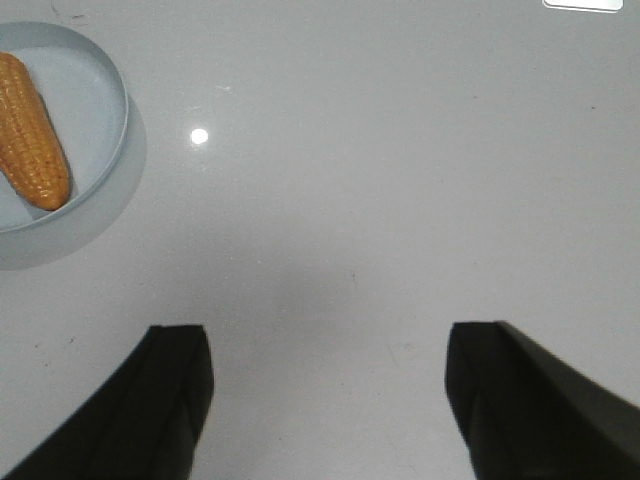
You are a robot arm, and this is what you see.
Estimate depth: the point at (x=548, y=386). (in centimeters) Tell me briefly.
About 8.4cm from the camera.

Estimate how far from the lens the point at (x=587, y=271) is. (in centimeters) Answer in a sentence.
The depth is 37.1cm.

Q: distance between the point at (x=574, y=425) and the point at (x=587, y=271), in centimeters? Answer in a sentence.
The distance is about 33.7cm.

From this vantage point, how far off is the point at (x=440, y=253), in centimeters? Answer in a sentence.
It's about 37.3cm away.

Determine whether the point at (x=327, y=339) is located at a distance greater than 20cm from the camera.
yep

What's the camera's distance to the point at (x=234, y=156), in centimeters? Tell me briefly.
39.5cm, roughly.

Where along the depth axis is the point at (x=574, y=425), counting from the camera, in centimeters? Answer in a sentence.
That's 7.6cm.

